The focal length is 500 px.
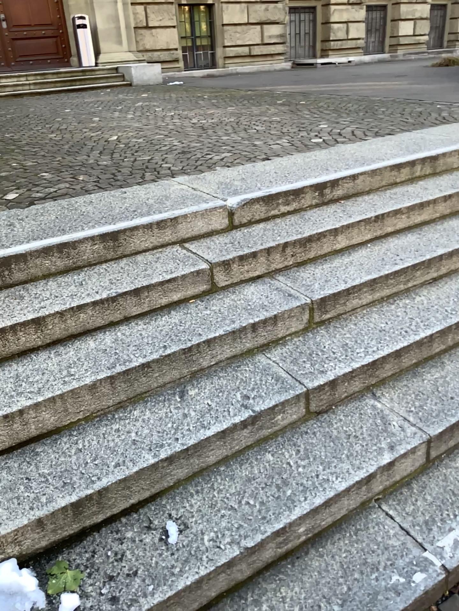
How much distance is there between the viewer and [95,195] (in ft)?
9.46

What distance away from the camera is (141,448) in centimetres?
168

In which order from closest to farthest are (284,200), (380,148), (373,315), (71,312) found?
(71,312)
(373,315)
(284,200)
(380,148)

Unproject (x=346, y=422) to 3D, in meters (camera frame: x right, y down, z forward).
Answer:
(0.46, 0.48, 1.95)

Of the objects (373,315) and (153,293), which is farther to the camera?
(373,315)

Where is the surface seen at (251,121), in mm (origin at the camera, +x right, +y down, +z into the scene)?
(220, -1734, 4930)

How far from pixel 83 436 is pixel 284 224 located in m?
1.52

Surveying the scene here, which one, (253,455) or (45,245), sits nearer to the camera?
(253,455)

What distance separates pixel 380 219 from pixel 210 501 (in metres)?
1.90

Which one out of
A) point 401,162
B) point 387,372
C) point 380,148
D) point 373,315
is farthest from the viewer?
point 380,148

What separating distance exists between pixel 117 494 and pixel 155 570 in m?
0.27

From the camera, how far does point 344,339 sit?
2.21 metres

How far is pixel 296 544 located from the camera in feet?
5.31

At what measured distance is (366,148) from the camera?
360 centimetres

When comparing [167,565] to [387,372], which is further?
[387,372]

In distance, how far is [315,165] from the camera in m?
3.30

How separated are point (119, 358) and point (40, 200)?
4.61 feet

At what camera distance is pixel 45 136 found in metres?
4.79

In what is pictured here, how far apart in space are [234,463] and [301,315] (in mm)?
752

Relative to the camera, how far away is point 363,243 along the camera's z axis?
9.00 ft

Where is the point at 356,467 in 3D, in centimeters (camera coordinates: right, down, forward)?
(44, 58, 174)

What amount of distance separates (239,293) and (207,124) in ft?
10.2

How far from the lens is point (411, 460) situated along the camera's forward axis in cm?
187
